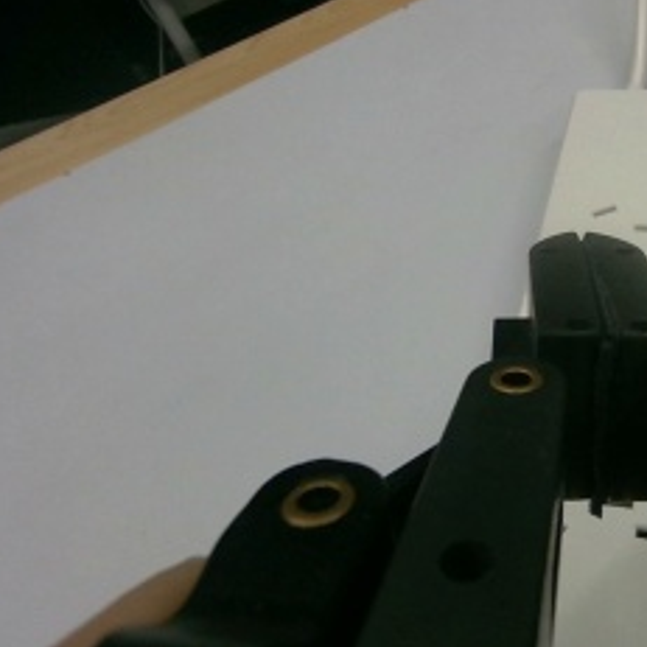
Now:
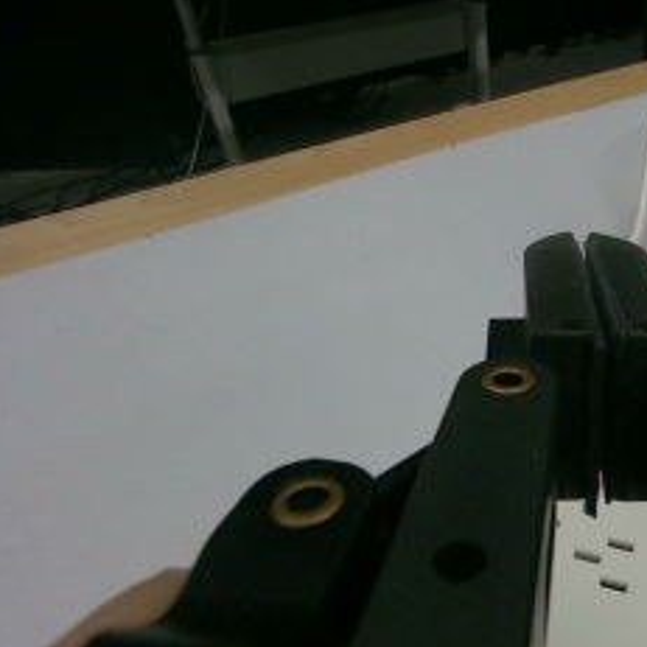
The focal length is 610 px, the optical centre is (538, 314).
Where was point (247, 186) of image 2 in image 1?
[177, 96]
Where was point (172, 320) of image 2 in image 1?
[103, 269]
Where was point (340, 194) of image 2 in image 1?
[280, 87]
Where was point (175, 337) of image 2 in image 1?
[108, 288]
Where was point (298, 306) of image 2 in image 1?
[244, 229]
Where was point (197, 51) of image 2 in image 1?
out of view
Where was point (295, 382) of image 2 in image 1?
[250, 321]
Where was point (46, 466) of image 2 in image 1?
out of view
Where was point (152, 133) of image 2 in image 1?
[112, 64]
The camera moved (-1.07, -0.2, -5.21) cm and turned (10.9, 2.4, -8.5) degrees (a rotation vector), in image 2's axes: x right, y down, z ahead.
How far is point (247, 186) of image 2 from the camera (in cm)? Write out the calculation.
Same point in image 1: (177, 96)
Lens distortion: small
Without the rotation = (177, 96) rotated by (-10.9, -2.4, 8.5) degrees = (190, 166)
Shift in x = 190 - 247 = -57 px
Pixels from centre = 190 - 538 = -348 px
Depth = (focal length × move right - pixels from centre × move ahead) / shift = (610 × (-1.07) - (-348) × (-5.21)) / (-57) = (-652.7 - 1813.08) / (-57) = -2465.78 / (-57) = 43.3 cm
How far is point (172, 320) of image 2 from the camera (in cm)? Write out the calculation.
Same point in image 1: (103, 269)
Lens distortion: small
Without the rotation = (103, 269) rotated by (-10.9, -2.4, 8.5) degrees = (69, 318)
Shift in x = 69 - 172 = -103 px
Pixels from centre = 69 - 538 = -469 px
Depth = (focal length × move right - pixels from centre × move ahead) / shift = (610 × (-1.07) - (-469) × (-5.21)) / (-103) = (-652.7 - 2443.49) / (-103) = -3096.19 / (-103) = 30.1 cm
